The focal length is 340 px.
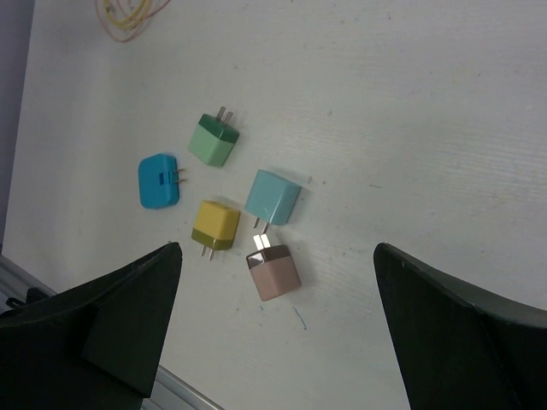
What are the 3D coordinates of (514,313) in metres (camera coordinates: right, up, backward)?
(0.050, -0.022, -0.071)

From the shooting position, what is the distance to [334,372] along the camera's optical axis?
30.6cm

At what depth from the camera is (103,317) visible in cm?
8.6

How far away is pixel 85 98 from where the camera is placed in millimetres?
526

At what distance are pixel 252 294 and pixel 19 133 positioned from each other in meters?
0.604

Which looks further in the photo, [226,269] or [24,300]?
[24,300]

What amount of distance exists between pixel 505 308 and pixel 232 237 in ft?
0.997

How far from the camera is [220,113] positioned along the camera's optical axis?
1.227ft

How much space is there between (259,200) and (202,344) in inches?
7.54

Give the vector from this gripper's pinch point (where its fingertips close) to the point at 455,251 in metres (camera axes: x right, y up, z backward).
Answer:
(0.137, -0.014, -0.109)

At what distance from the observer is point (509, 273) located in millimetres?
240

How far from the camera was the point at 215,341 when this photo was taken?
14.87 inches

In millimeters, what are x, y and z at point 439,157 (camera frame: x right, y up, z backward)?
(127, 42, -266)

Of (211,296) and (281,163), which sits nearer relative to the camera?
(281,163)

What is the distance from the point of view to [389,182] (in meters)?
0.286

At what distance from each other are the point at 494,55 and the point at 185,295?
38.4 centimetres

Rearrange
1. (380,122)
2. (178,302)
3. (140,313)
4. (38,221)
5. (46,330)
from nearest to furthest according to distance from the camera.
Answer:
1. (46,330)
2. (140,313)
3. (380,122)
4. (178,302)
5. (38,221)

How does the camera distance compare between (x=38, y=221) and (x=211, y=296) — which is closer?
(x=211, y=296)

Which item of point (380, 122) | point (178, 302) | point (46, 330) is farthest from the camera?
point (178, 302)

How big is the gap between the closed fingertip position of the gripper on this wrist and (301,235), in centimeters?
17.9

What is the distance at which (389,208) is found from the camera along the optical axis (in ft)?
0.935

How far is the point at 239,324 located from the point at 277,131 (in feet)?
0.684

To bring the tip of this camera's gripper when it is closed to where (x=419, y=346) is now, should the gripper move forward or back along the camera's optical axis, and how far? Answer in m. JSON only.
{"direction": "back", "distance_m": 0.048}

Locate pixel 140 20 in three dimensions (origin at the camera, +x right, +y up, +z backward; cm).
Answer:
(-19.4, 26.3, -46.1)

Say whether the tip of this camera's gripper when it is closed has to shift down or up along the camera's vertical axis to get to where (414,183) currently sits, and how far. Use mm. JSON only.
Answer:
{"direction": "up", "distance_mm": 40}

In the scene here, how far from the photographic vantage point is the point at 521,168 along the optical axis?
23.8cm

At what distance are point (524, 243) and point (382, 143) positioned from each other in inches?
5.08
